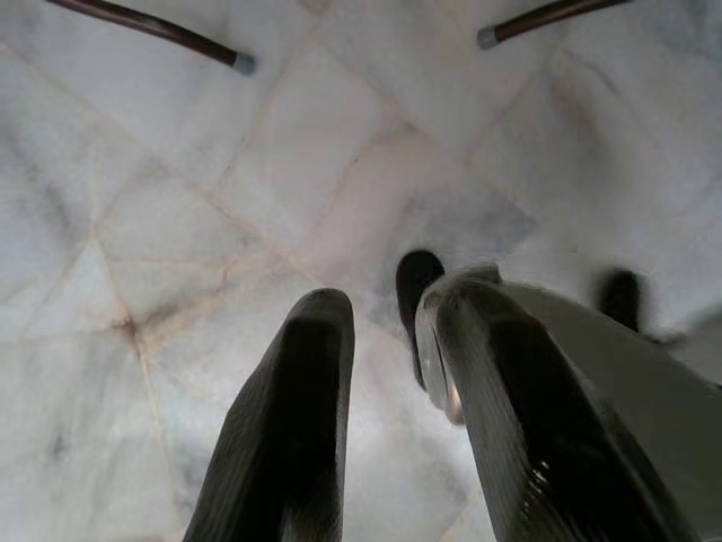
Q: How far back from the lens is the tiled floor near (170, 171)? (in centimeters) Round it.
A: Looks like 66 centimeters.
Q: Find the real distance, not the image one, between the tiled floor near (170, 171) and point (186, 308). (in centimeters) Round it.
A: I'd say 20 centimeters.
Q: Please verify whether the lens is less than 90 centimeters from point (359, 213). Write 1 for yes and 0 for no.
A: 1
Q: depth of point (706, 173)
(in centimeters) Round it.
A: 63 centimeters or so.
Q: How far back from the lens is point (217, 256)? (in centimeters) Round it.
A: Close to 66 centimeters.
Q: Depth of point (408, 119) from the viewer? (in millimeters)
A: The depth is 635 millimeters.
